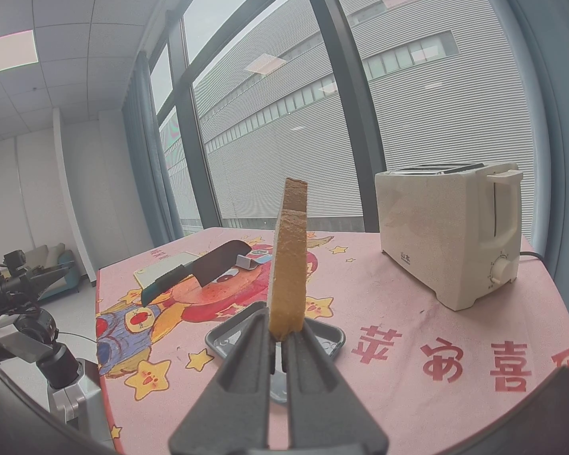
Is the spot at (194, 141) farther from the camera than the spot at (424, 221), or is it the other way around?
the spot at (194, 141)
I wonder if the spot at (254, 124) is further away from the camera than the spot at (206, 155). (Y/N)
N
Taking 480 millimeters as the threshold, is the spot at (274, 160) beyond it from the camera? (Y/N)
Y
